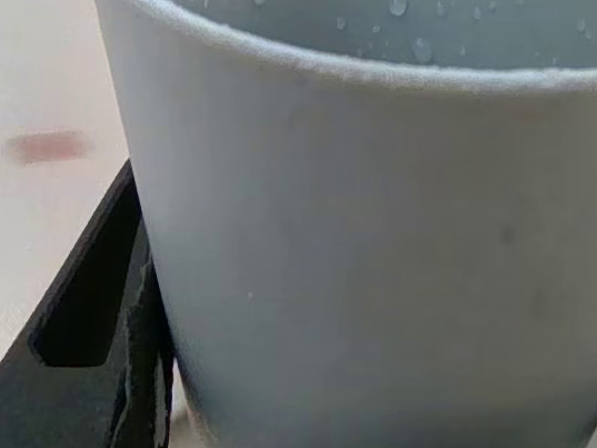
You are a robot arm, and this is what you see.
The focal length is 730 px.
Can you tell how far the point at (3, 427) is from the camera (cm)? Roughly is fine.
8 cm
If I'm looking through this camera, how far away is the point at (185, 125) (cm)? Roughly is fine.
6 cm
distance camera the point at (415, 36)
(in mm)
123 mm
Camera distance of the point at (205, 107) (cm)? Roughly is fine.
6 cm
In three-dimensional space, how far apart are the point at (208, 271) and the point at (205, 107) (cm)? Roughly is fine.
2 cm
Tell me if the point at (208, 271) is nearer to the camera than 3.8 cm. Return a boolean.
False
